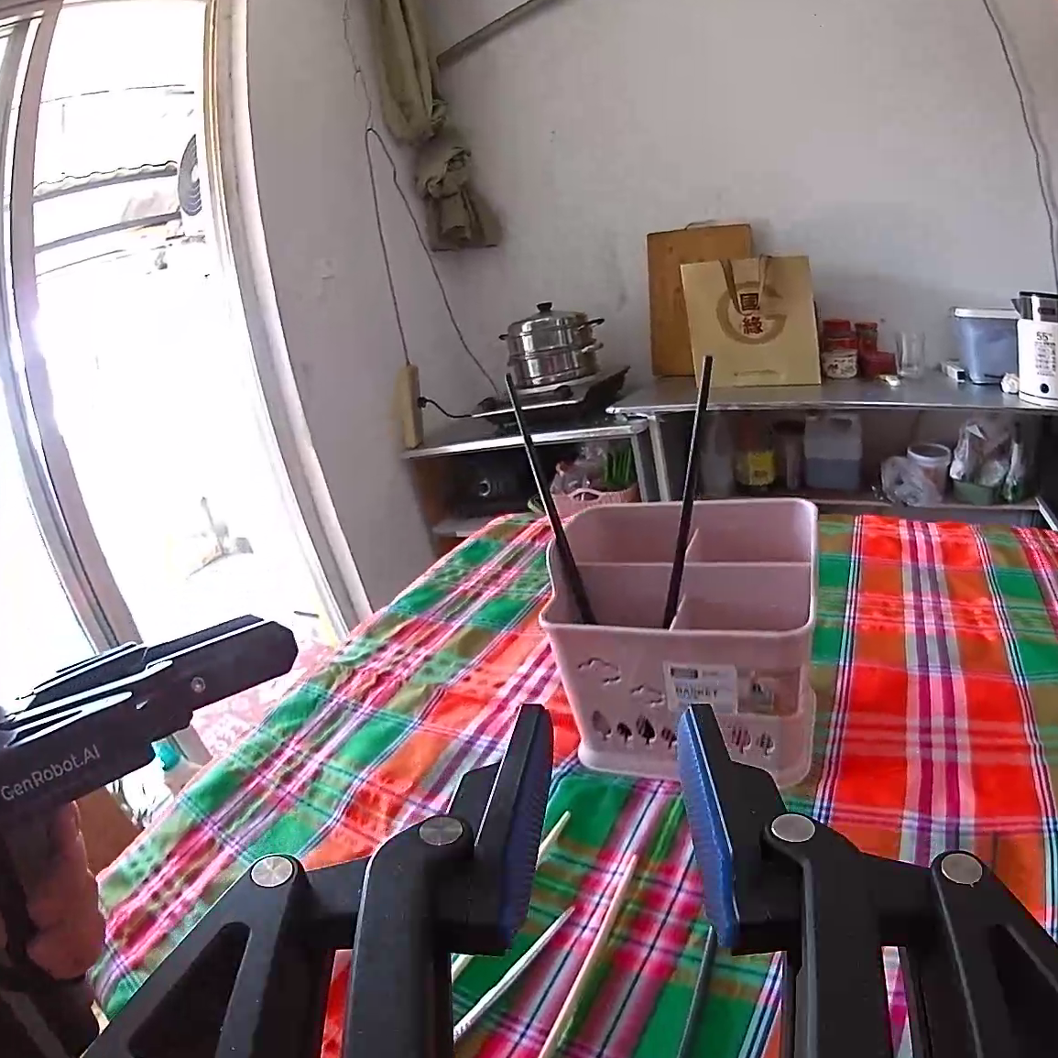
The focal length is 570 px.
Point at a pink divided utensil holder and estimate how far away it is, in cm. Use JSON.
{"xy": [734, 650], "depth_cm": 27.1}
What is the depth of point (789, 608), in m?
0.298
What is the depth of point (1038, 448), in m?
1.182
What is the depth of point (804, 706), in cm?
28.7
